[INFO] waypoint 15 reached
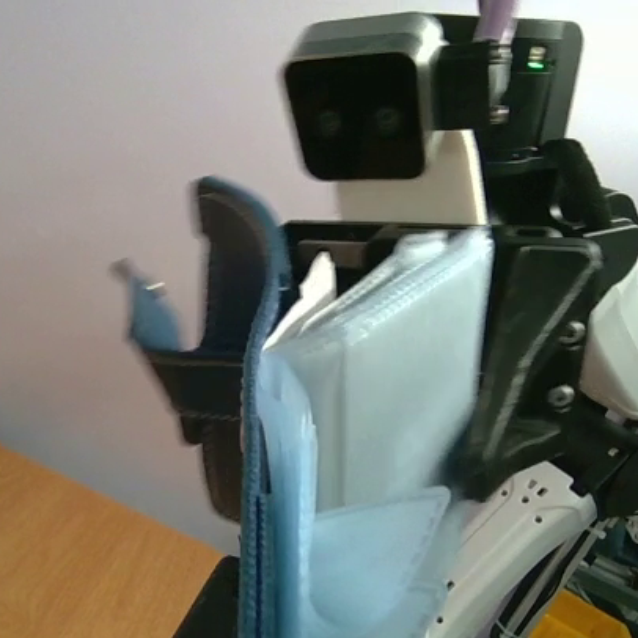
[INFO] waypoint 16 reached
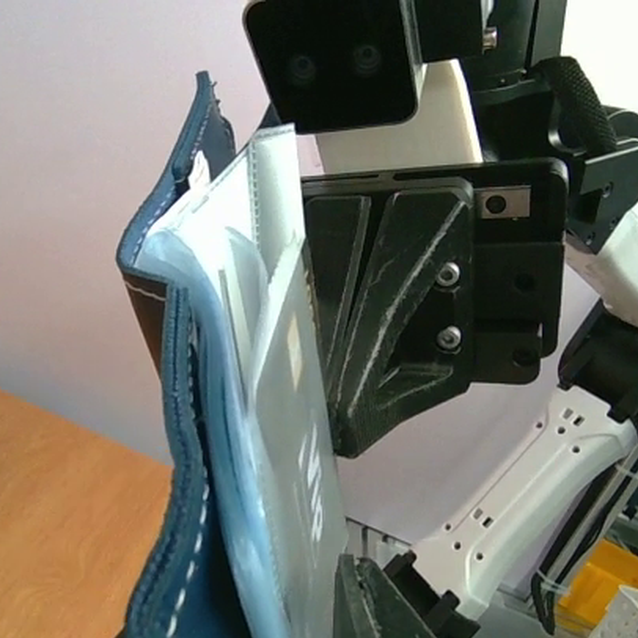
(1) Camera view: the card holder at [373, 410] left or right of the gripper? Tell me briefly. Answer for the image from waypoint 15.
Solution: Right!
